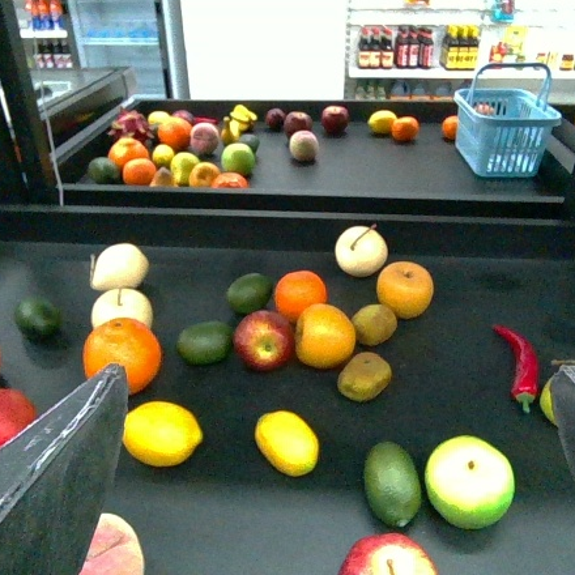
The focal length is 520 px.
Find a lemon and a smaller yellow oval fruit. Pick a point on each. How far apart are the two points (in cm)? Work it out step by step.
Lemon: at (164, 433), depth ~ 55.6 cm
Smaller yellow oval fruit: at (289, 442), depth ~ 55.6 cm
Offset across the image ~ 13.5 cm
Depth offset = 55.6 - 55.6 = 0.0 cm
Total distance = sqrt(offset across the image**2 + depth offset**2) = sqrt(13.5**2 + 0.0**2) = 13.5 cm
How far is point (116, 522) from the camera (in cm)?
46.0
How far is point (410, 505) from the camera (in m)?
0.496
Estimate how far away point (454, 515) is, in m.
0.492
